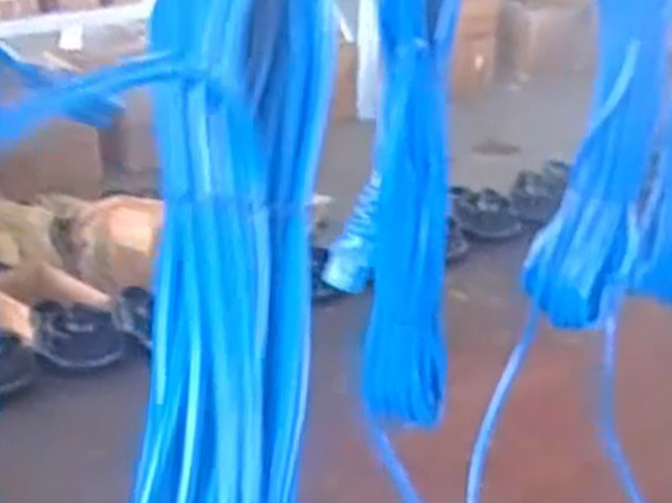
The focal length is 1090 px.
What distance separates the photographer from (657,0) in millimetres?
838

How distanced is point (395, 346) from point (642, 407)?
2.106ft

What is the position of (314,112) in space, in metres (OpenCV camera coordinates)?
(-0.007, -0.045, 0.368)

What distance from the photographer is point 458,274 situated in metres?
1.70

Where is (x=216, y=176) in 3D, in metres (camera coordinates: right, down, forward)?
(-0.038, -0.023, 0.354)

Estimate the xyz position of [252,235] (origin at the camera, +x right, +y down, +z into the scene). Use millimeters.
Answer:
(-27, -5, 358)

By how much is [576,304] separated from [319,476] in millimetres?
372

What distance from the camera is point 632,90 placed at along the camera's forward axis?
86.5 cm

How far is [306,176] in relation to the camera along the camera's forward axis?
37.0cm

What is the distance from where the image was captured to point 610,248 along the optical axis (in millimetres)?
907

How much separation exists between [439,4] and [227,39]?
370 millimetres

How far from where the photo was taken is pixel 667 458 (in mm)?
1263

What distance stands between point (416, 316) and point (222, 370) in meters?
0.42

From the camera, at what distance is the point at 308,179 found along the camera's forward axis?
1.216ft

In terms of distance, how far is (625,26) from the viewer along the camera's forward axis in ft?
2.76

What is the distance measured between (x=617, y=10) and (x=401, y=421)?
0.35 m

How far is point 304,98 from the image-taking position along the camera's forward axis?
367 millimetres
